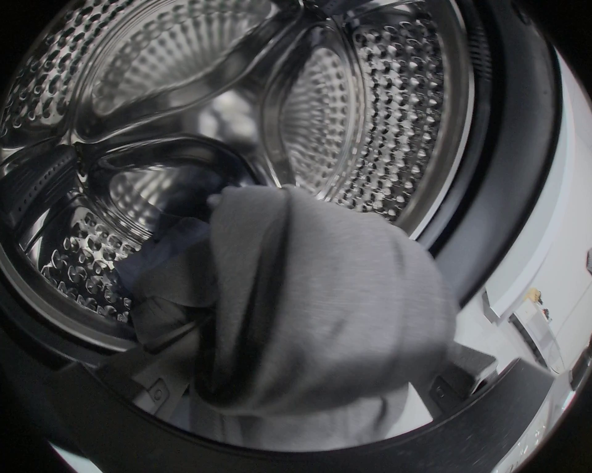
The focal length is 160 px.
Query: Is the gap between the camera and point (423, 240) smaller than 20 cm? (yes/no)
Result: yes
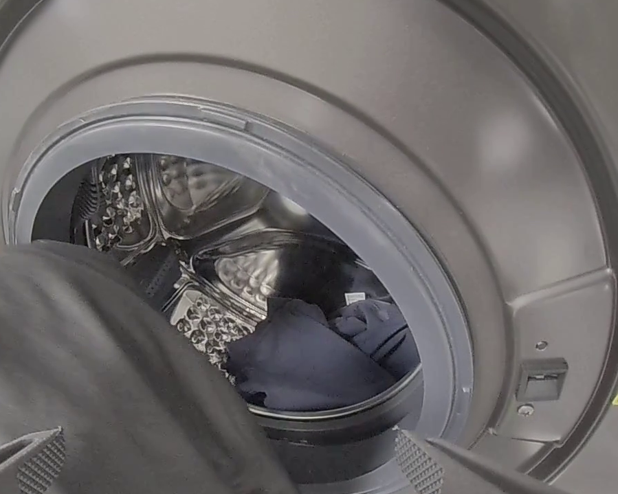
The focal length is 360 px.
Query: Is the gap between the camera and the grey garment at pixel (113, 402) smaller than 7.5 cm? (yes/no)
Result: no
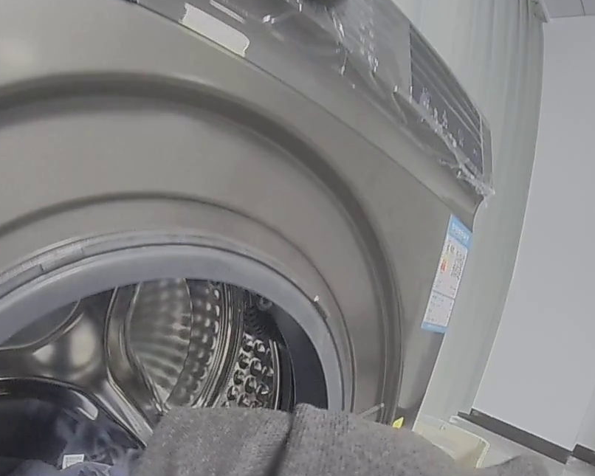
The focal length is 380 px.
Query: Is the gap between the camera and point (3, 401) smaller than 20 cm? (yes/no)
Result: no
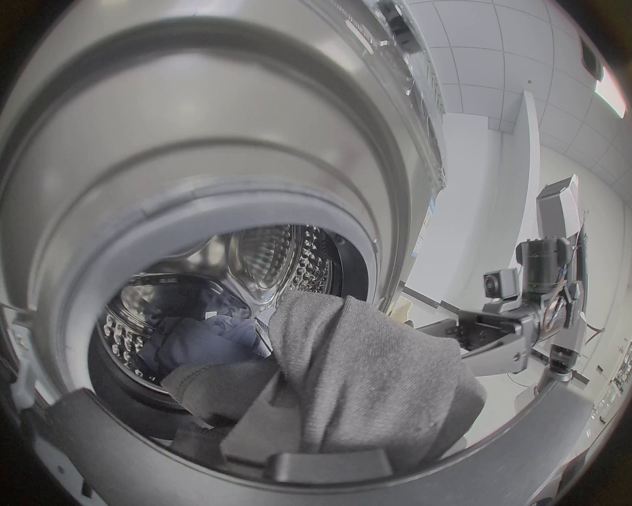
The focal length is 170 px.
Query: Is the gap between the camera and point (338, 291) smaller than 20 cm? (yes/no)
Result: no
